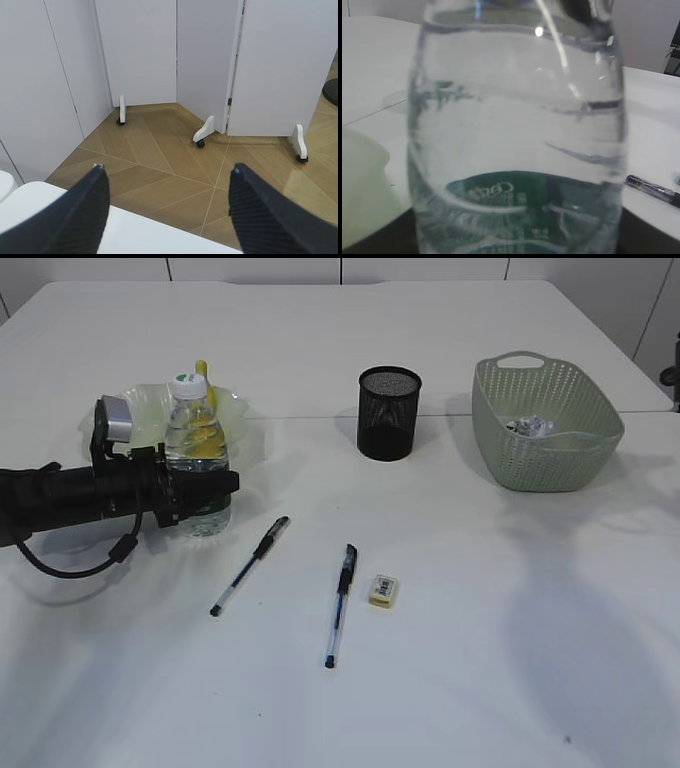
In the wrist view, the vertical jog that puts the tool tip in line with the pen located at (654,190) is 3 inches down.
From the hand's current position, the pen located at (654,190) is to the right.
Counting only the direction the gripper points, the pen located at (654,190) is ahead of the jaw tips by 4 inches.
